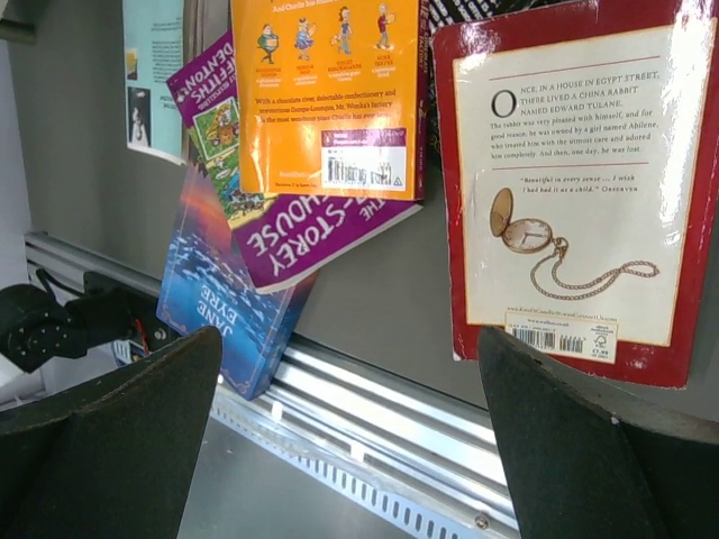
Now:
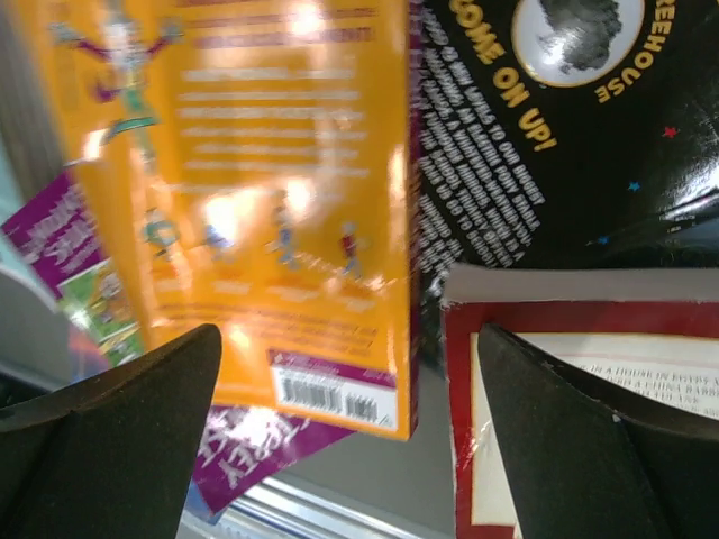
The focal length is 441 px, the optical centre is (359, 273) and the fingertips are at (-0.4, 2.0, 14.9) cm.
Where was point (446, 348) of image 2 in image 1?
[436, 75]
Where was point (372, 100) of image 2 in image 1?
out of view
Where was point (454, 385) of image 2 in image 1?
[443, 118]
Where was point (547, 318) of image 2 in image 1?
[508, 34]
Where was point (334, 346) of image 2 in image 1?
[366, 115]
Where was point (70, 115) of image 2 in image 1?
out of view
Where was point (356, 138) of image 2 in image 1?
out of view
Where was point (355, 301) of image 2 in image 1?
[383, 69]
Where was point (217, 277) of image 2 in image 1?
[298, 73]
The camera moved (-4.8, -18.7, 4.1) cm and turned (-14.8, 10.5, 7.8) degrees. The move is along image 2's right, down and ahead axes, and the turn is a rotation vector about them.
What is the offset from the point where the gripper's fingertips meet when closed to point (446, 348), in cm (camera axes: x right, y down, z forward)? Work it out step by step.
Match in image 1: (436, 75)
Lens distortion: small
Corrected for the turn = (436, 75) rotated by (14.8, -10.5, -7.8) degrees = (320, -85)
Disparity in y = -85 - 348 = -433 px
Pixels from centre = -85 - 273 = -358 px
Depth = (focal length * move down - pixels from centre * move ahead) / disparity = (441 * (-18.7) - (-358) * 4.1) / (-433) = (-8246.7 - (-1467.8)) / (-433) = -6778.9 / (-433) = 15.7 cm
Right of the camera = (x - centre x) * depth / focal length = (446 - 359) * 15.7 / 441 = 3.1 cm
Down from the camera = (y - centre y) * depth / focal length = (348 - 273) * 15.7 / 441 = 2.7 cm
From the fingertips = (right, down, depth) - fingertips = (3.1, 2.7, 15.7) - (-0.4, 2.0, 14.9) = (3.5, 0.7, 0.8) cm
Between the fingers? maybe
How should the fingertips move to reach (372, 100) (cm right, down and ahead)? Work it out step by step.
Match in image 1: out of view, so can't triangulate
Depth ~ 13.0 cm
Right of the camera = (x - centre x) * depth / focal length = (372 - 359) * 13.0 / 441 = 0.4 cm
Down from the camera = (y - centre y) * depth / focal length = (100 - 273) * 13.0 / 441 = -5.1 cm
From the fingertips = (right, down, depth) - fingertips = (0.4, -5.1, 13.0) - (-0.4, 2.0, 14.9) = (0.8, -7.1, -1.9) cm
Between the fingers? no
